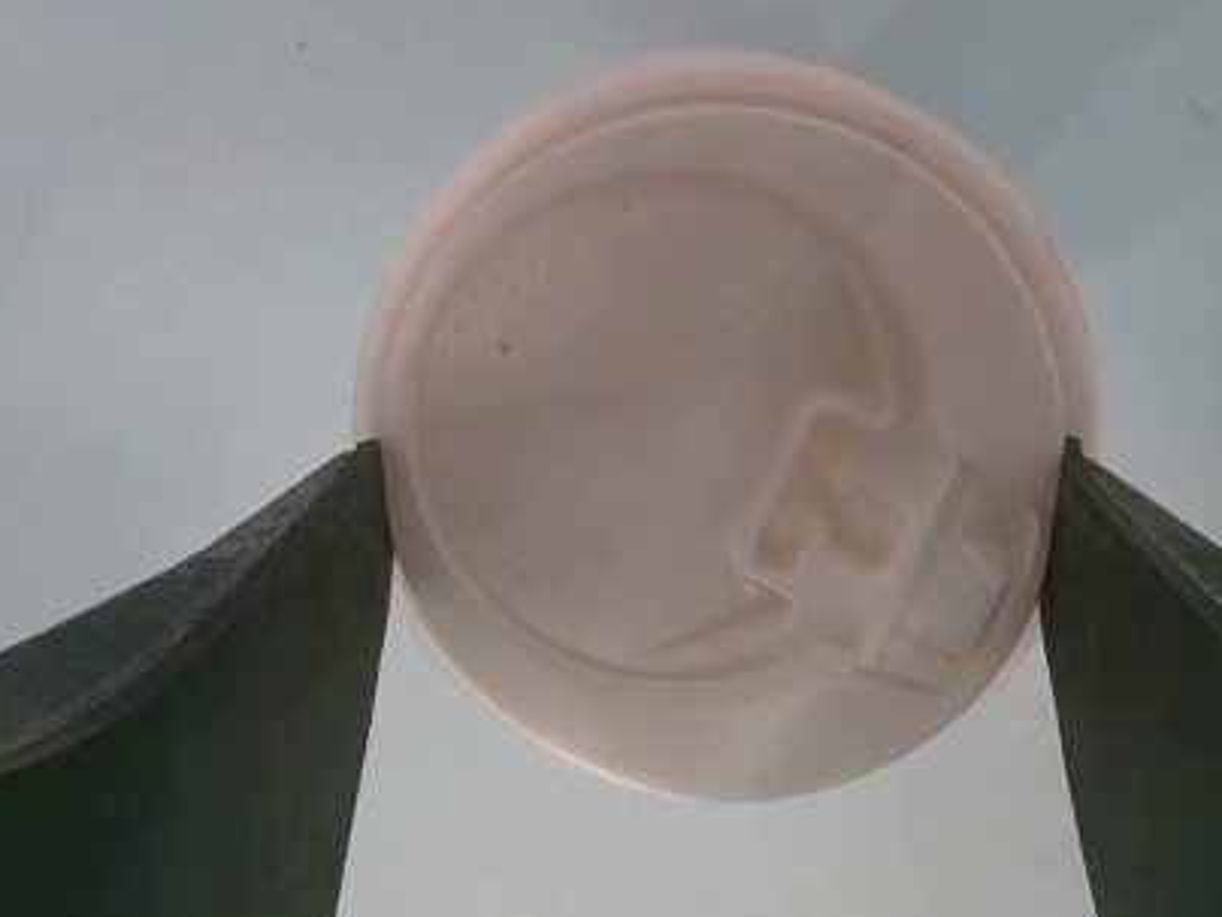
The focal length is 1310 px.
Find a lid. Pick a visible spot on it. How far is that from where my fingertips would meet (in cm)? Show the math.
Where the fingertips would meet: pixel (717, 482), depth ≈ 14.9 cm
Lid: pixel (724, 385), depth ≈ 14.8 cm
Ahead = object depth − fingertip depth = 14.8 − 14.9 = -0.1 cm
Right of the fingertips ≈ 0.1 cm
Down from the fingertips ≈ -1.1 cm
Total distance = √(ahead² + right² + down²) = √((-0.1)² + 0.1² + (-1.1)²) = 1.1 cm
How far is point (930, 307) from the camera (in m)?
0.14
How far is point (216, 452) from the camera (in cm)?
30.5
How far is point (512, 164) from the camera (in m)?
0.14
